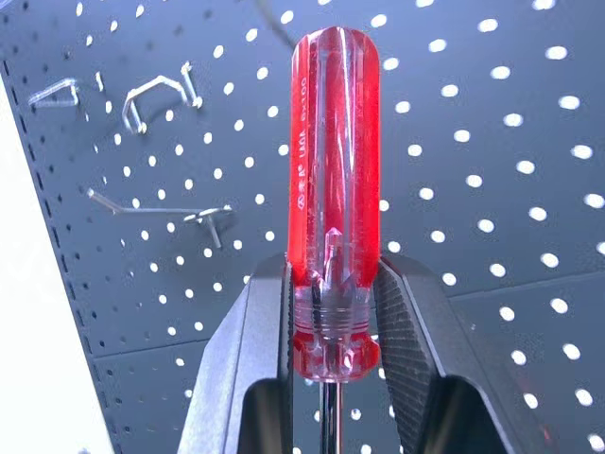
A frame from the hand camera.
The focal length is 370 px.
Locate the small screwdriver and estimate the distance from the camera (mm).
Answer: x=333, y=170, 90 millimeters
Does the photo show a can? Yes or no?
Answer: no
